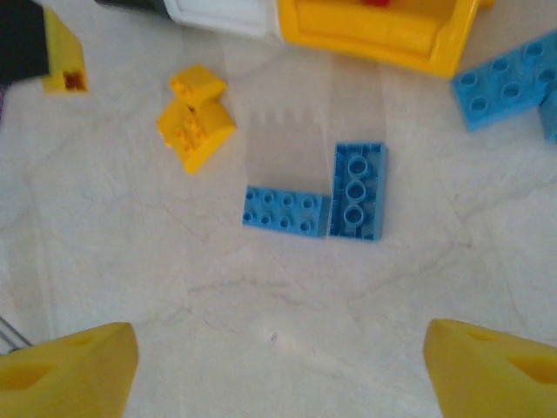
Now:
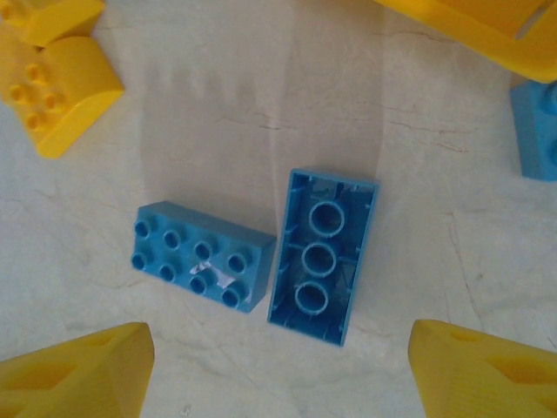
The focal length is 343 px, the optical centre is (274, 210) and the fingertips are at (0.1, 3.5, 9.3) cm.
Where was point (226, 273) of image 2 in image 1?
[302, 213]
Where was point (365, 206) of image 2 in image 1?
[378, 156]
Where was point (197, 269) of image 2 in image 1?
[283, 214]
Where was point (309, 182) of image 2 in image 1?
[346, 151]
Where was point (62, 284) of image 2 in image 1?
[187, 259]
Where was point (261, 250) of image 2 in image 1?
[322, 197]
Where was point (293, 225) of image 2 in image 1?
[339, 177]
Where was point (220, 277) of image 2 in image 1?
[298, 216]
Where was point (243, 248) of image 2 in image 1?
[311, 195]
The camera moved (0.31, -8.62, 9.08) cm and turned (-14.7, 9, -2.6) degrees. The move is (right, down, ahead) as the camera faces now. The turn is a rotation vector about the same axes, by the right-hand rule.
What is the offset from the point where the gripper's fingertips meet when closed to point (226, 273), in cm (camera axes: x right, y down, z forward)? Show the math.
Match in image 1: (302, 213)
Lens distortion: small
Corrected for the turn = (302, 213) rotated by (14.7, -9, 2.6) degrees = (250, 123)
Disparity in y = 123 - 273 = -150 px
Pixels from centre = 123 - 210 = -87 px
Depth = (focal length × move down - pixels from centre × move ahead) / disparity = (343 × (-8.62) - (-87) × 9.08) / (-150) = (-2956.66 - (-789.96)) / (-150) = -2166.7 / (-150) = 14.4 cm
Right of the camera = (x - centre x) × depth / focal length = (226 - 274) × 14.4 / 343 = -2.0 cm
Down from the camera = (y - centre y) × depth / focal length = (273 - 210) × 14.4 / 343 = 2.6 cm
Offset = (right, down, depth) - fingertips = (-2.0, 2.6, 14.4) - (0.1, 3.5, 9.3) = (-2.1, -0.9, 5.1) cm
If I closed now, would that point be between the fingertips? no
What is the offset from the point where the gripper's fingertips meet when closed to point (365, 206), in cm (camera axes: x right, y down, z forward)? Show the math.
Match in image 1: (378, 156)
Lens distortion: small
Corrected for the turn = (378, 156) rotated by (14.7, -9, 2.6) degrees = (331, 67)
Disparity in y = 67 - 206 = -139 px
Pixels from centre = 67 - 210 = -143 px
Depth = (focal length × move down - pixels from centre × move ahead) / disparity = (343 × (-8.62) - (-143) × 9.08) / (-139) = (-2956.66 - (-1298.44)) / (-139) = -1658.22 / (-139) = 11.9 cm
Right of the camera = (x - centre x) × depth / focal length = (365 - 274) × 11.9 / 343 = 3.2 cm
Down from the camera = (y - centre y) × depth / focal length = (206 - 210) × 11.9 / 343 = -0.1 cm
Offset = (right, down, depth) - fingertips = (3.2, -0.1, 11.9) - (0.1, 3.5, 9.3) = (3.1, -3.6, 2.6) cm
If I closed now, would that point be between the fingertips? no
